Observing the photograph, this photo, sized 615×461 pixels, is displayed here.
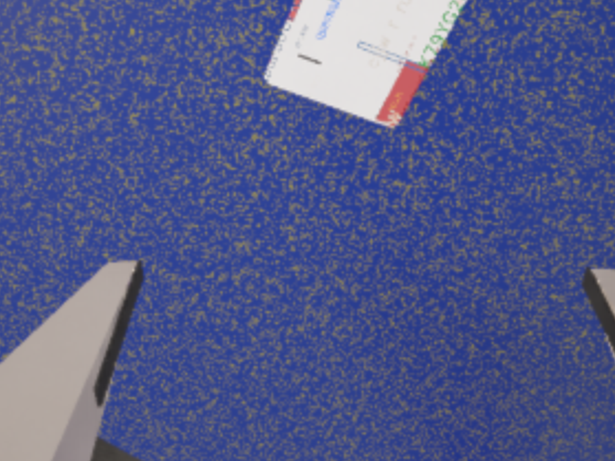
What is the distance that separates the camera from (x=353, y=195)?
0.896 feet

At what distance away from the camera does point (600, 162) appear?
262 millimetres

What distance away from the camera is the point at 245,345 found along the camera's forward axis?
12.97 inches

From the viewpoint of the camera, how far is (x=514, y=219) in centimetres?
28.1

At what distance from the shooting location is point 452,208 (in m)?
0.277
